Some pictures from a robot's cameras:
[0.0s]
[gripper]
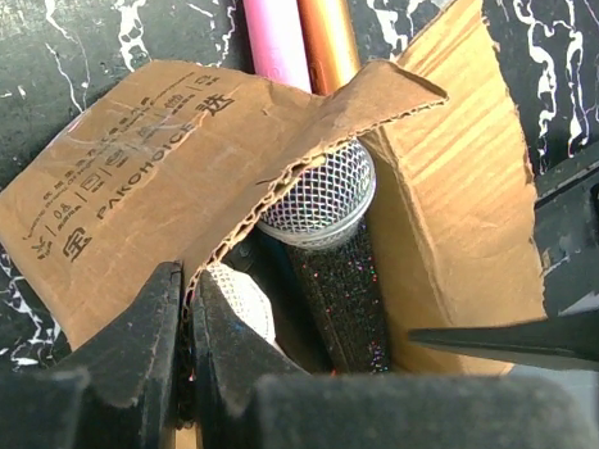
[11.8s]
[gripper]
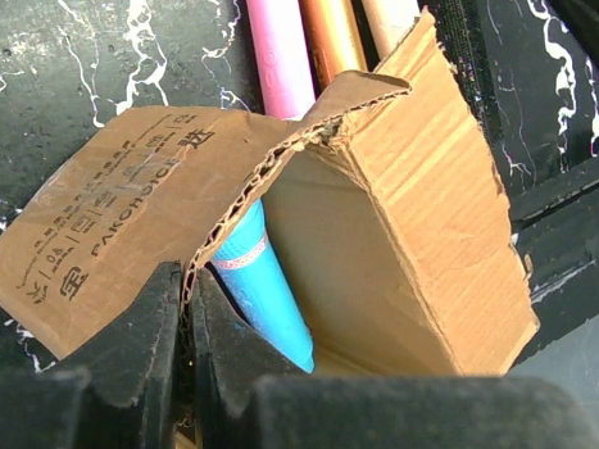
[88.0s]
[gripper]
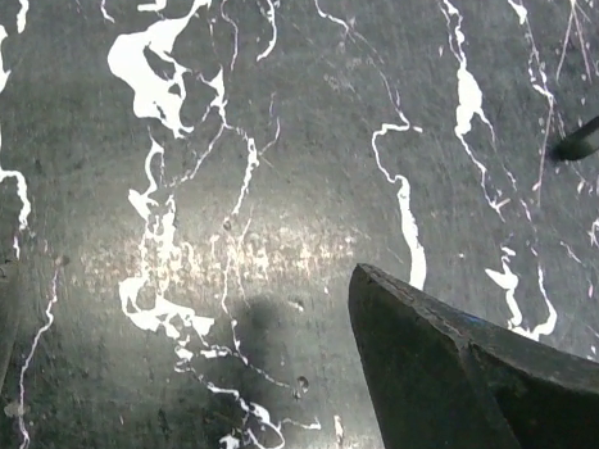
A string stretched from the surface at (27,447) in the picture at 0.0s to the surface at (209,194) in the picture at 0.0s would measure 125 mm.
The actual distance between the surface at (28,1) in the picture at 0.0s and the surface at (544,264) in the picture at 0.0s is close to 506 mm.
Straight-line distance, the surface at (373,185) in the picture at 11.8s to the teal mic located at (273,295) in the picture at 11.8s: 110 mm.
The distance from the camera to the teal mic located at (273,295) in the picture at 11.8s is 322 mm.
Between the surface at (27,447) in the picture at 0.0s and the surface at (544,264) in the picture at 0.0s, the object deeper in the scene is the surface at (544,264) in the picture at 0.0s.
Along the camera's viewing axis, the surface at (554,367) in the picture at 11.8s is 580 mm out.
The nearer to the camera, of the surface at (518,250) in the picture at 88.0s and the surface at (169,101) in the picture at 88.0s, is the surface at (169,101) in the picture at 88.0s.
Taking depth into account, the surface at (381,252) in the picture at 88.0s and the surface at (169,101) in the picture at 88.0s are 90 mm apart.
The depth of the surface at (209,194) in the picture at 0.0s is 152 mm.
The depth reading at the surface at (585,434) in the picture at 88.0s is 70 mm.
